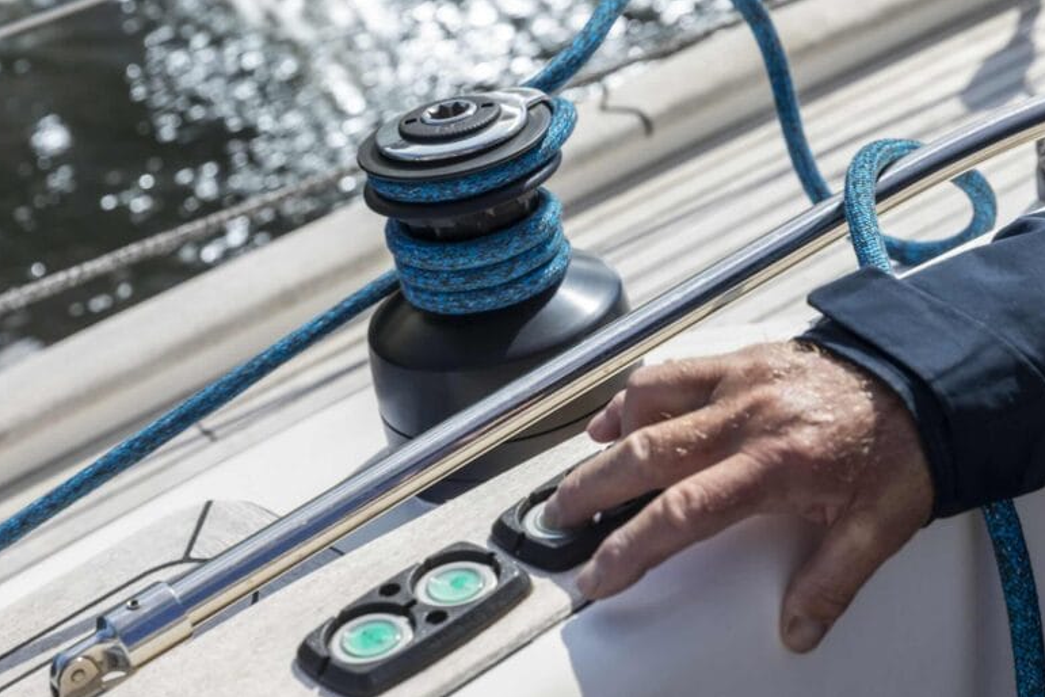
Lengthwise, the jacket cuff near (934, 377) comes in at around 11.9 centimetres.
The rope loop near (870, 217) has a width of 7.5 centimetres.
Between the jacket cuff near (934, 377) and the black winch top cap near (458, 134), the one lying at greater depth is the black winch top cap.
